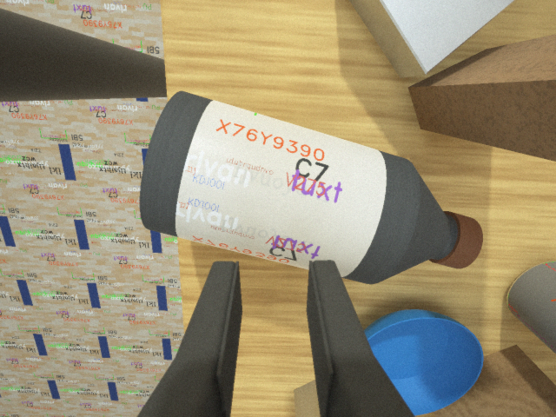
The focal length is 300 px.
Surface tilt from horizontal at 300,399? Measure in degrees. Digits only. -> 90
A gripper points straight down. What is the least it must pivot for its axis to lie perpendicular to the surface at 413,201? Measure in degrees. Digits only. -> 35
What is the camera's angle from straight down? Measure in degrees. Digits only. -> 21
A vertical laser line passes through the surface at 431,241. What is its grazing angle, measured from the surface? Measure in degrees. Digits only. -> 55
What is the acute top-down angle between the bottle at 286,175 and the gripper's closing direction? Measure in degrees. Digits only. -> 16
